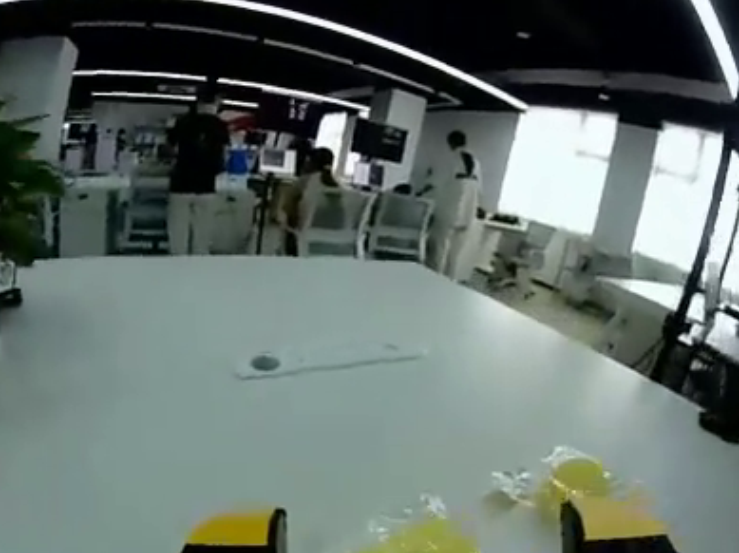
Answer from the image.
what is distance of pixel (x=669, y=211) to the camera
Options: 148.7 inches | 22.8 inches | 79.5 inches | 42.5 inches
148.7 inches
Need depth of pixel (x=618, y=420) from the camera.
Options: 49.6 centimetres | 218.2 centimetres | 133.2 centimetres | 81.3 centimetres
49.6 centimetres
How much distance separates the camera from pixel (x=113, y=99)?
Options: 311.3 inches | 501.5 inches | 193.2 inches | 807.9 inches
193.2 inches
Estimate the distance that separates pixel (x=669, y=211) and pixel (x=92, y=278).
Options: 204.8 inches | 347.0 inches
204.8 inches
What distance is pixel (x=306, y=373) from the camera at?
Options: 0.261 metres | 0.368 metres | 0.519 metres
0.519 metres
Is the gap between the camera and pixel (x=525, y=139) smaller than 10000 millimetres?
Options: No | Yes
Yes
